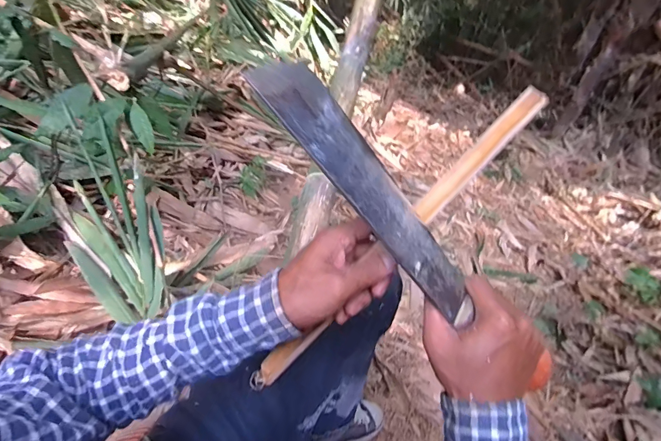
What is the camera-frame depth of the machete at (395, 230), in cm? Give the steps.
Edges: (276, 61), (276, 379)
Actual size across the line of sight ≈ 25.8 cm
Size in pixels = 379 - 61 = 318 px
Focal length ≈ 390 px
Distance = focal length · actual size / size in pixels = 390 · 25.8 / 318 = 31.6 cm
